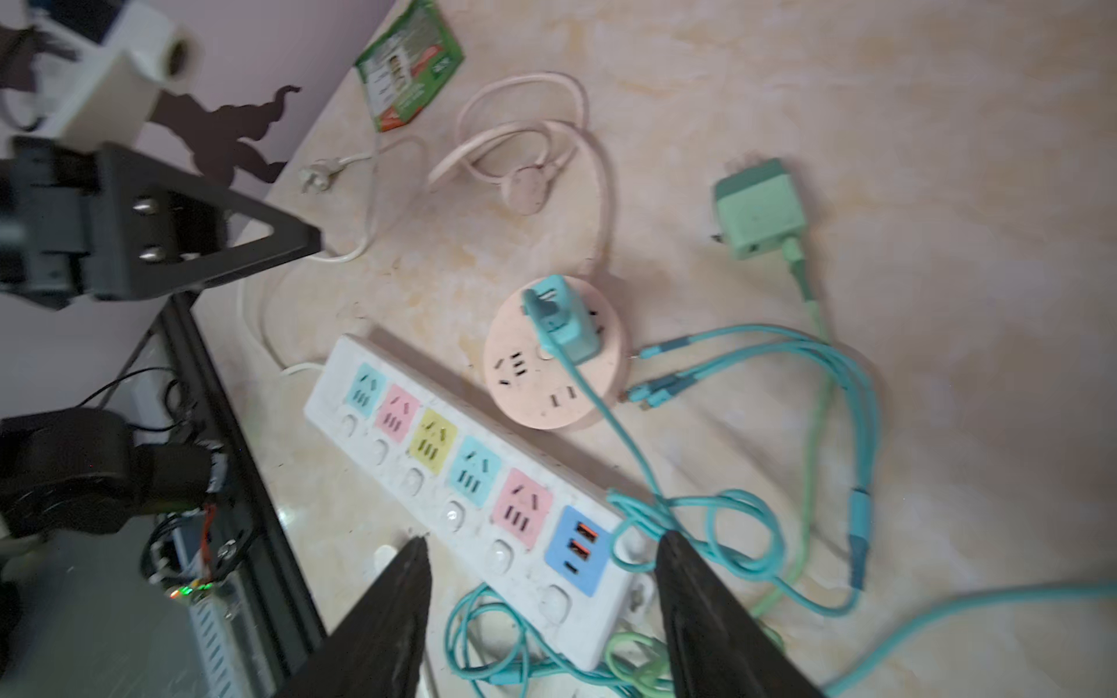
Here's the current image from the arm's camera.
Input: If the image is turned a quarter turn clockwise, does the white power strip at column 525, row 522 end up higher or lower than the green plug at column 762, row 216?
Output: Higher
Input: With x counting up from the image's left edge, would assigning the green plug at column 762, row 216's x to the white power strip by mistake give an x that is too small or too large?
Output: Too large
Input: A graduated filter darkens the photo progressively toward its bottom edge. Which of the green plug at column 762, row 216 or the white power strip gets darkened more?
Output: The white power strip
